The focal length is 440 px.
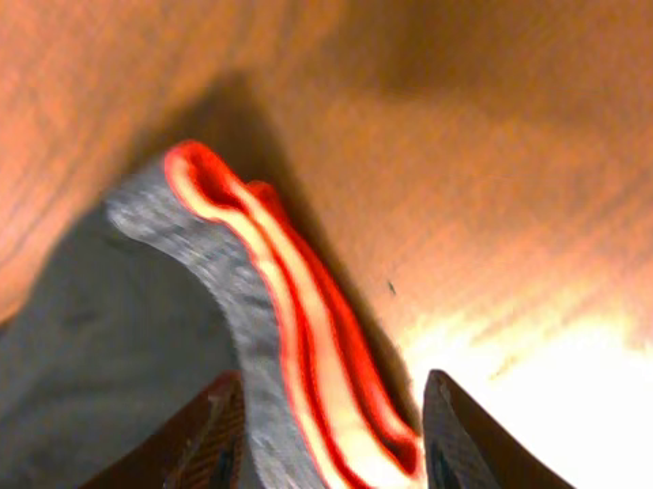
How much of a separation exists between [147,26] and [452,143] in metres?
0.159

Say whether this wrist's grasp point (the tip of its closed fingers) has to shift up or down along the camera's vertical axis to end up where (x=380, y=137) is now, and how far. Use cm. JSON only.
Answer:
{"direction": "up", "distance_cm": 8.0}

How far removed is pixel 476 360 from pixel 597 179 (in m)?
0.088

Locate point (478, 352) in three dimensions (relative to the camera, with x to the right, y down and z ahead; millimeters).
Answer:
(66, 47, 190)

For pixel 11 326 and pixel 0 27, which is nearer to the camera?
pixel 0 27

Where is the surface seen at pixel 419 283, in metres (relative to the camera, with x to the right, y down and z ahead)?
(0.041, 0.017, 0.193)

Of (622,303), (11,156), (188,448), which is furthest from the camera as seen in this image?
(11,156)

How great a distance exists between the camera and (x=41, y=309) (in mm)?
283

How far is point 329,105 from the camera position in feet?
0.627

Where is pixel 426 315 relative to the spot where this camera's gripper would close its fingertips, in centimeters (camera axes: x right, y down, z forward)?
(4.3, -0.3, 10.0)

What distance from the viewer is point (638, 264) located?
0.528ft

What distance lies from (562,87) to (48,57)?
0.847ft

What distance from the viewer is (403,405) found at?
209 millimetres

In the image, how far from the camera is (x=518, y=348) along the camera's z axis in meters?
0.184

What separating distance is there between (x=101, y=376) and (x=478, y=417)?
0.269 m

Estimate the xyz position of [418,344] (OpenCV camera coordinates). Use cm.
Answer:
(4.2, 4.5, 20.0)

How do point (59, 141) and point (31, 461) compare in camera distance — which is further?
point (31, 461)

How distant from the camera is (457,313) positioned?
0.190 meters

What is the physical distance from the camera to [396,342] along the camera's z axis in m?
0.203

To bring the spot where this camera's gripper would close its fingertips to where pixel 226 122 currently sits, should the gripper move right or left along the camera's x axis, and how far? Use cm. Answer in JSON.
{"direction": "left", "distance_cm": 4.9}

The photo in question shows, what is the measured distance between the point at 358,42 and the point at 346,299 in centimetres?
11.3

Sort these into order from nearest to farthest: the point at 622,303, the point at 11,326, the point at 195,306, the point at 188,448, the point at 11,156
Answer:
the point at 188,448
the point at 622,303
the point at 195,306
the point at 11,156
the point at 11,326

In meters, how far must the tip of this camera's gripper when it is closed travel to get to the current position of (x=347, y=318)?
0.098

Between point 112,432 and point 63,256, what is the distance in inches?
4.69

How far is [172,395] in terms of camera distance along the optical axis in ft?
0.856

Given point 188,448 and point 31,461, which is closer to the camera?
point 188,448

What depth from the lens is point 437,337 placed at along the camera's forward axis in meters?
0.196
